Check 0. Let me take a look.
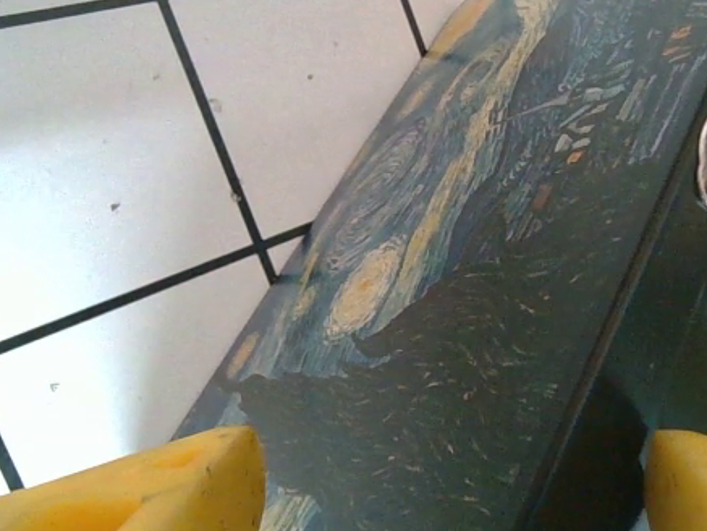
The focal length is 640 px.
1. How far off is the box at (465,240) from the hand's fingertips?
~58 mm
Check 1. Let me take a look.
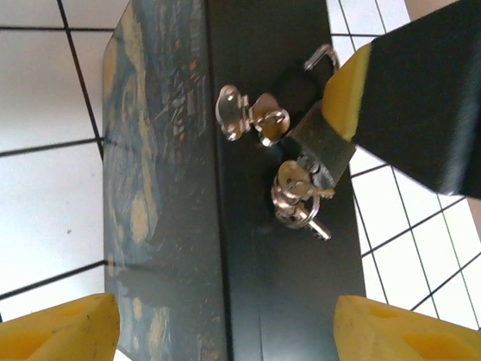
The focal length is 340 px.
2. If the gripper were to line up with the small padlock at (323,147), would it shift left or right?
right
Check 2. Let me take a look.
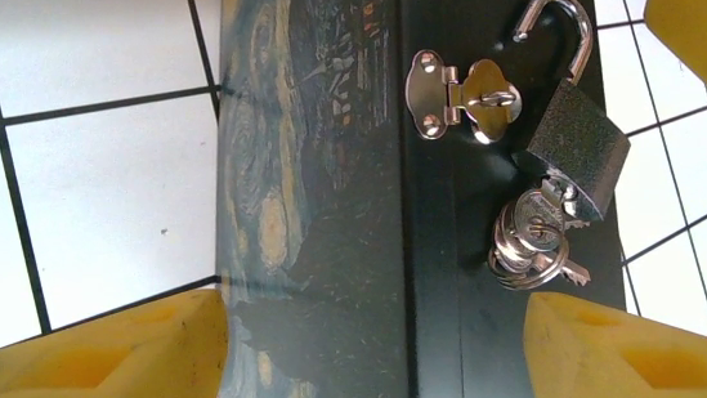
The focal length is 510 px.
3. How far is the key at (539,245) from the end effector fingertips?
~57 mm
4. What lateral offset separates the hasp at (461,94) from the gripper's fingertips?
right 22 mm
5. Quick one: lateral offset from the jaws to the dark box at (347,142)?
left 8 mm
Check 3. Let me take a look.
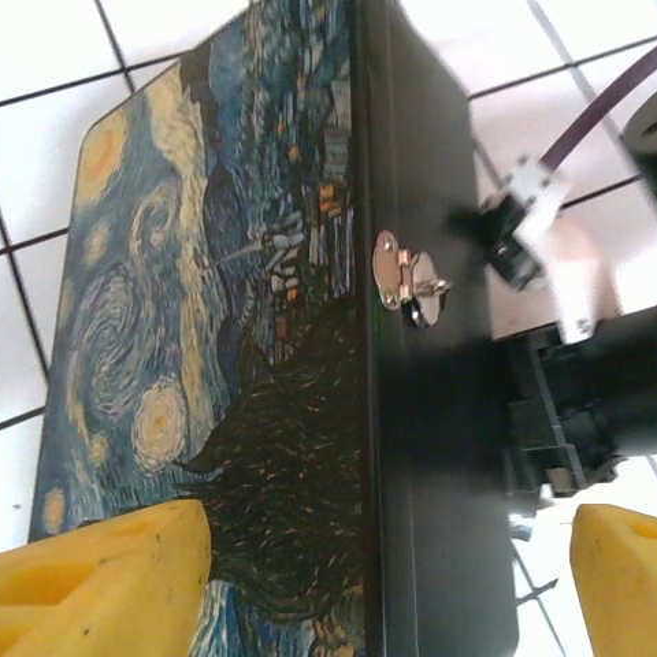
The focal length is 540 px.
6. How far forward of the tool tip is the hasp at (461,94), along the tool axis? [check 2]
~54 mm
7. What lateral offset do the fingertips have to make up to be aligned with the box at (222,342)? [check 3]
left 49 mm
